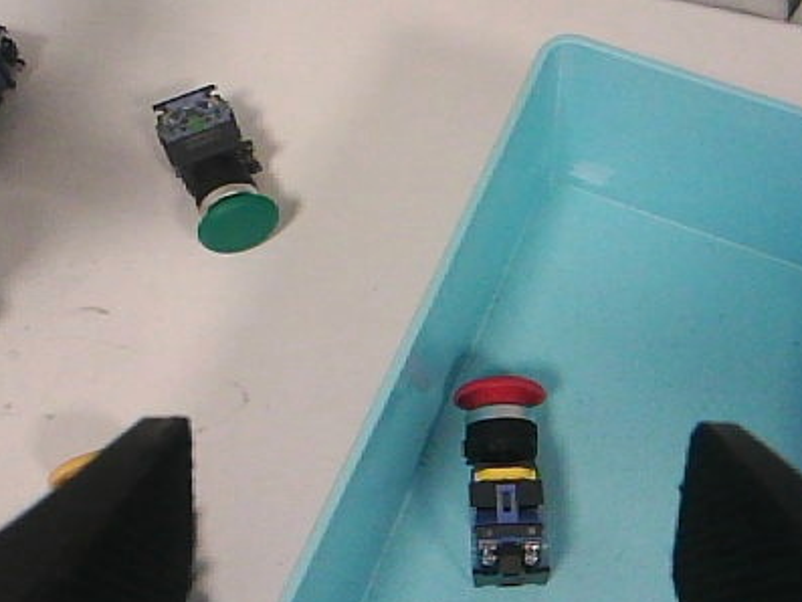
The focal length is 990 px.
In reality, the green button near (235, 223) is 36 mm wide.
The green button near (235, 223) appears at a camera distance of 456 mm.
